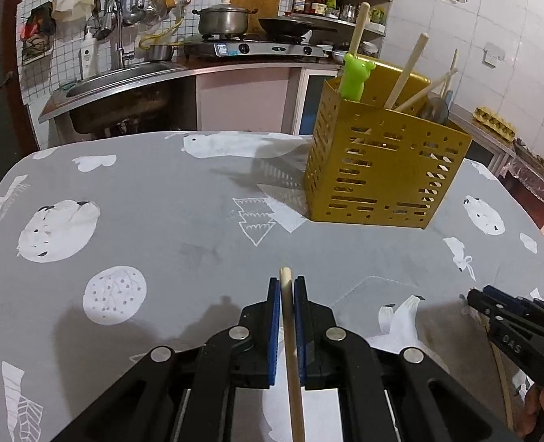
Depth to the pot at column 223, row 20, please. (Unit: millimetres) Depth: 874 millimetres.
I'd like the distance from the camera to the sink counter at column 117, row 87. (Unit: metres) Maybe 0.635 metres.
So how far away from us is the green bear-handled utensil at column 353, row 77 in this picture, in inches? Somewhere near 6.1 inches.
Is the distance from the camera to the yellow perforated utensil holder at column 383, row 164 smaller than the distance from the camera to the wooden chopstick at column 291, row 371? no
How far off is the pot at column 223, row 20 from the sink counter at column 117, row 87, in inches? approx 23.9 inches
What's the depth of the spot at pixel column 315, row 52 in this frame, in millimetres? Close to 1180 millimetres.
